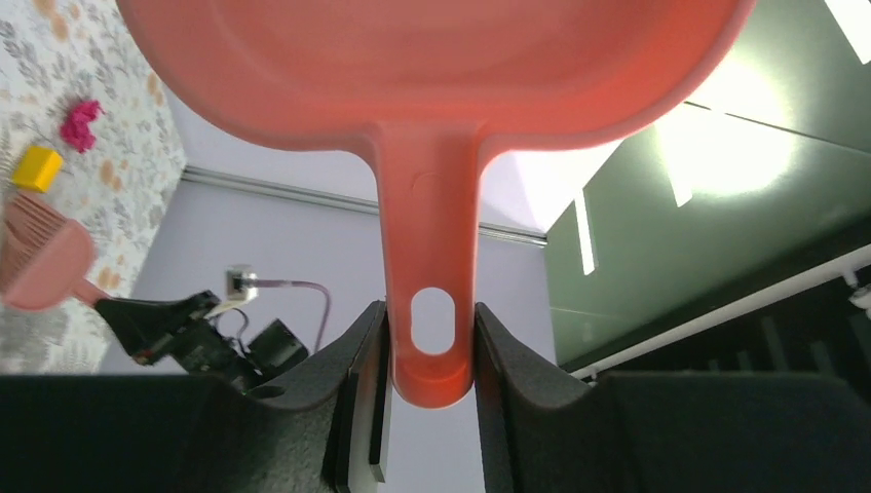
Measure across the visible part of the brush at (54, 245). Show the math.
Actual span ≈ 11.5 cm
Edge pixels: (54, 209), (54, 306)
Span in the image = 306 - 209 = 97 px
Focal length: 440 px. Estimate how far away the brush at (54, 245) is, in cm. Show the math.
Depth = focal length · actual span / span in the image = 440 · 11.5 / 97 = 52.2 cm
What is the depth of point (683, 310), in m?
2.93
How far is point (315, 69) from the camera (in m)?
0.12
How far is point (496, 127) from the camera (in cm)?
10.8
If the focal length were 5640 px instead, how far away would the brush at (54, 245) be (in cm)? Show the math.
Depth = focal length · actual span / span in the image = 5640 · 11.5 / 97 = 668.7 cm
